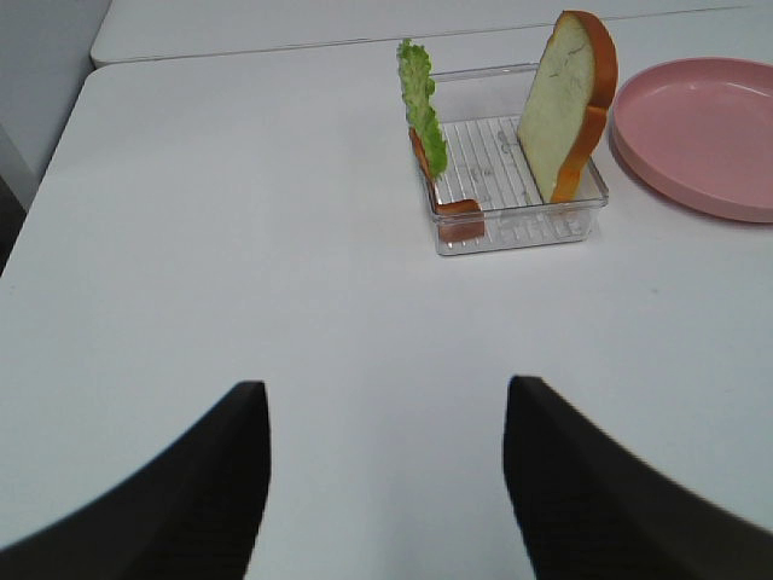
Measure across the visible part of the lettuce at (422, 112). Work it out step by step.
Real size: about 11.8 cm
Edge pixels: (409, 38), (434, 177)
Size in pixels = sqrt((434 - 409)^2 + (177 - 38)^2) = 141 px
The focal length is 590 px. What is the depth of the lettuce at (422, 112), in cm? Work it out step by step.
Depth = focal length * real size / size in pixels = 590 * 11.8 / 141 = 49.4 cm
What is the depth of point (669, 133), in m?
0.553
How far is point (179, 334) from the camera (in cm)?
43.6
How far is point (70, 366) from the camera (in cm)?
42.2
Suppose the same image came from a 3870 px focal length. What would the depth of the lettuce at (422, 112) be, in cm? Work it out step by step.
Depth = focal length * real size / size in pixels = 3870 * 11.8 / 141 = 323.9 cm
